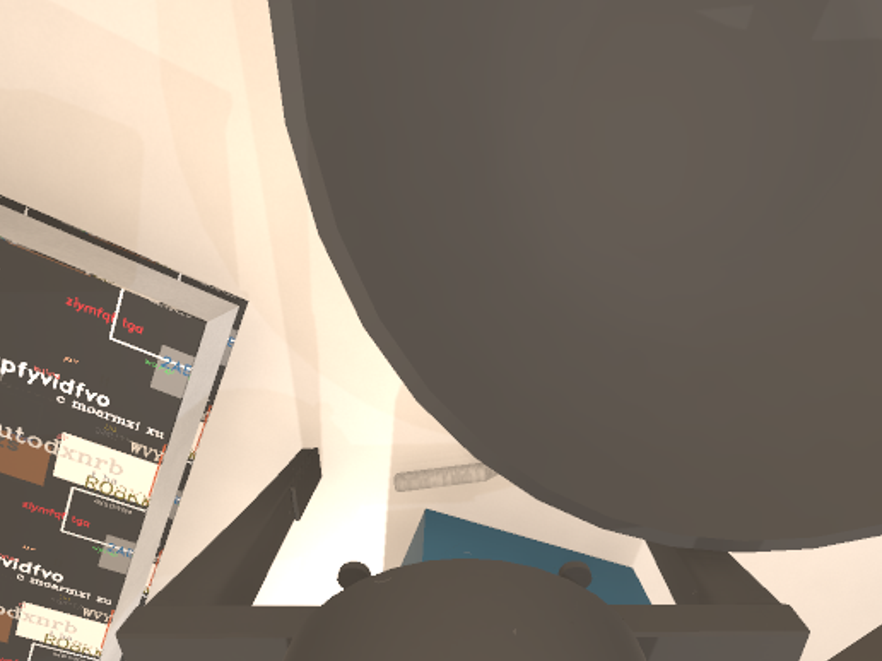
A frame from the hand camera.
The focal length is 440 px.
Distance, please: fingertips to the bowl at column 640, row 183. (Unit: centimeters) Round it. Don't use digits.
=> Nine centimetres.
Calculate the gripper-frame translation, excluding approach, that aligns the gripper with the spot at column 826, row 583. (Unit: centimeters) Round it. Don't use digits.
=> Right thirteen centimetres, then down six centimetres.
Is the spot at column 881, row 562 left or right of the robot hand?
=> Right.
how about the spot at column 881, row 562, up or down from the tool axis in the gripper cam?
=> Down.
